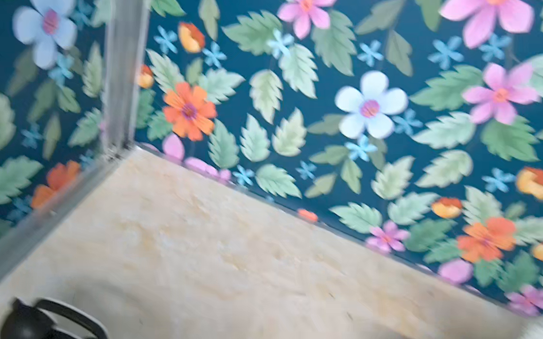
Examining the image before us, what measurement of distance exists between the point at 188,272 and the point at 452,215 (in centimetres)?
40.2

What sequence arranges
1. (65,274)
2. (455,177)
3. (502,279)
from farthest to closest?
1. (502,279)
2. (455,177)
3. (65,274)

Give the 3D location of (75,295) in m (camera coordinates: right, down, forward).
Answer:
(-0.200, 0.121, 0.303)

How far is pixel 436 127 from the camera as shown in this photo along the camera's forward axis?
1.564ft

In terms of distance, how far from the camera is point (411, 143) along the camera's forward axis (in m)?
0.49

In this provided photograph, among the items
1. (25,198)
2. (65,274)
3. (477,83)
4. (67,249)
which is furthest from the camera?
(477,83)

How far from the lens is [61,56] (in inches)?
14.37

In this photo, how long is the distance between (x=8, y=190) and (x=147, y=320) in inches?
8.52

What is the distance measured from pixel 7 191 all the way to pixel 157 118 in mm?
235

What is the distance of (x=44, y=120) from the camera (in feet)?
1.20

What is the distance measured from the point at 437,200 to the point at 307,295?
24.7cm

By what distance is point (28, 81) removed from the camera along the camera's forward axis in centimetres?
32.7

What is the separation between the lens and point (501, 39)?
42.7 centimetres

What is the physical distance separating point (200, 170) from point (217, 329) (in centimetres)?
27.4

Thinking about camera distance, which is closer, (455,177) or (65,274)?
(65,274)

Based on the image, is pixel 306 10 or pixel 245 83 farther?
pixel 245 83

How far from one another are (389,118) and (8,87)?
0.46 meters

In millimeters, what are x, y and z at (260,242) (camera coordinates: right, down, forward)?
(-19, 100, 467)

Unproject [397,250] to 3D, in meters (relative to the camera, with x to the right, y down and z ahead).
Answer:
(0.205, 0.129, 0.565)

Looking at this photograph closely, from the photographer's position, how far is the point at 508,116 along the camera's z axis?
1.515 ft

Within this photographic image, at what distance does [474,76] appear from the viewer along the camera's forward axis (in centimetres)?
44.7

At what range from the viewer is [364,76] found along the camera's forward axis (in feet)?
1.51

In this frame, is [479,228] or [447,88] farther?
[479,228]
